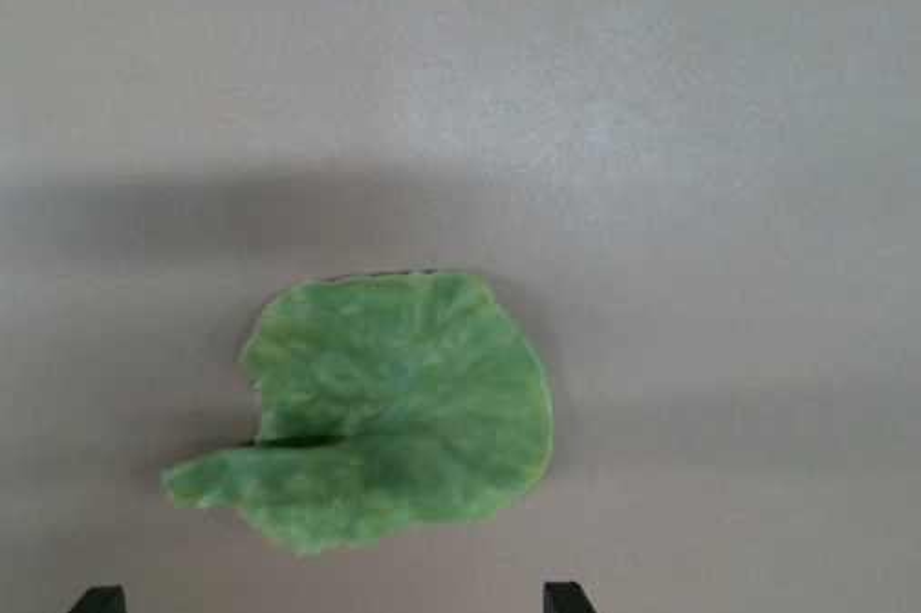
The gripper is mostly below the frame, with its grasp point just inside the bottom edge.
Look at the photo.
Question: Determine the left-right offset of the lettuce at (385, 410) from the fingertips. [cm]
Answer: Right: 1.3 centimeters.

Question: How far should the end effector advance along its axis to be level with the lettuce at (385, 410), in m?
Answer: Approx. 0.109 meters.

